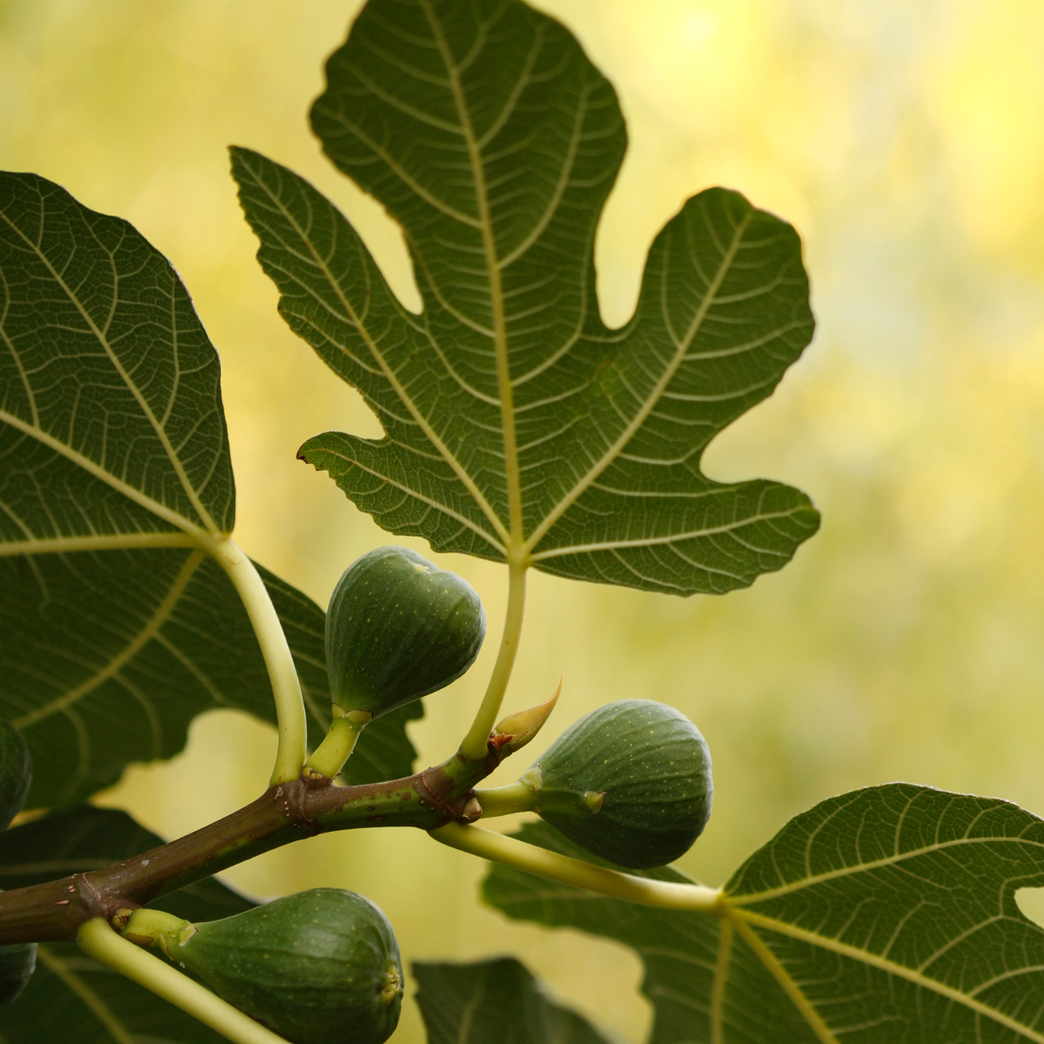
- What's the as-the-crow-flies distance from the leaf midrib @ (388,370) to the fig stalk @ (337,743) in mm?
- I get 81 millimetres.
- What's the as-the-crow-flies distance from the unripe fig @ (627,783) to the leaf stem @ (580,871) in mm?
- I get 24 millimetres.
- Teleop here, how wide is the unripe fig @ (627,783) so I can set the jaws in mm?
- Around 35 millimetres, I'd say.
- Teleop here, how wide is the leaf stem @ (580,871) so I can set the jaws in mm?
- 6 millimetres
